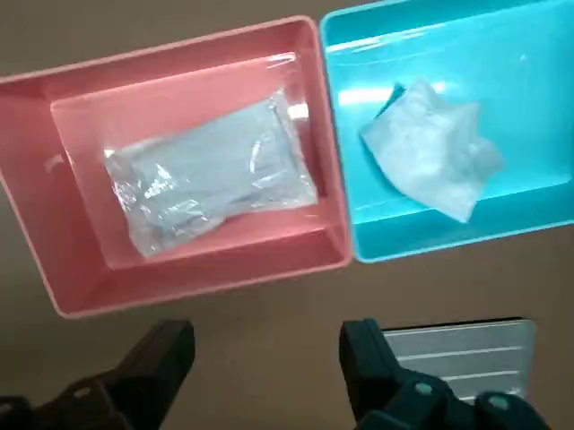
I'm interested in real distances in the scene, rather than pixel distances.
Pixel x=444, y=286 to pixel x=265, y=292, how far? Round it.
=> roughly 24 cm
From where the camera sits, does pixel x=168, y=48 lie nearer than the pink plastic box @ x=180, y=282? Write "none" for anything that's not in the picture.
=> yep
Where in the image can you see the blue plastic box? Write "none" for anything that's not in the picture.
=> x=430, y=228
How far away from the viewer does pixel x=314, y=58 sit? Round it.
=> It's roughly 32 cm from the lens.
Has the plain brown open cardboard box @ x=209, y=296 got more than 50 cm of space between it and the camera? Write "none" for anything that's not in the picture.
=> none
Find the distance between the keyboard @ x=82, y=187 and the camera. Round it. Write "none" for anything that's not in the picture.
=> none
